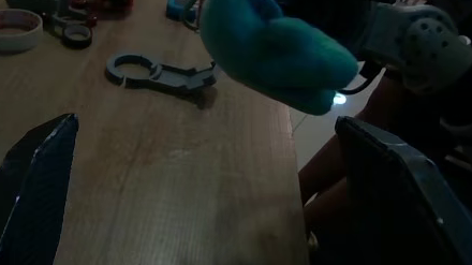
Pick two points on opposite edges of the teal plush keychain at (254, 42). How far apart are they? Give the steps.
Real span ≈ 4.5 cm
Endpoints: (229, 76), (280, 9)
Apparent span = √((280 - 229)² + (76 - 9)²) = 84 px
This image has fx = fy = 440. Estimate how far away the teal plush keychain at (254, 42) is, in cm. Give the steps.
Distance = focal length × real span / apparent span = 440 × 4.5 / 84 = 23.6 cm
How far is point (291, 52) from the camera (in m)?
0.22
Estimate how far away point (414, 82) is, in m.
0.36
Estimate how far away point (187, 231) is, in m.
0.34
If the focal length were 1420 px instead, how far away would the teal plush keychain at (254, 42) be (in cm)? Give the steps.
Distance = focal length × real span / apparent span = 1420 × 4.5 / 84 = 76.1 cm
